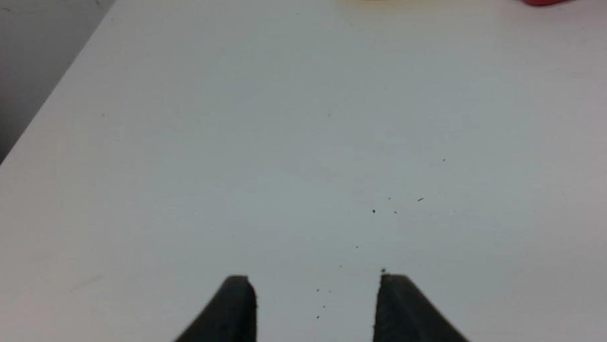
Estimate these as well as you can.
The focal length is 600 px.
At what distance from the camera does the spot at pixel column 329, row 341 appear? In mm, please. Tell me briefly. Answer: Approximately 263 mm.
the camera and the spot at pixel column 371, row 193 less than 200 mm apart? Answer: no
How much is the distance from the spot at pixel column 234, row 146 to the spot at pixel column 593, row 202? In mm, please. Tell me briefly. Answer: About 204 mm apart.
How distant is the spot at pixel column 290, row 307 from the spot at pixel column 149, row 145? In mm, please. Tell me briefly. Answer: Looks like 167 mm.
Which is the more distant of the spot at pixel column 234, row 146 and the spot at pixel column 273, row 270? Tell me briefly. Answer: The spot at pixel column 234, row 146 is further.
Out of the spot at pixel column 290, row 307 and the spot at pixel column 149, row 145, which one is the farther away? Tell me briefly. Answer: The more distant is the spot at pixel column 149, row 145.
is the spot at pixel column 593, row 202 closer than 670 mm to the camera Answer: yes
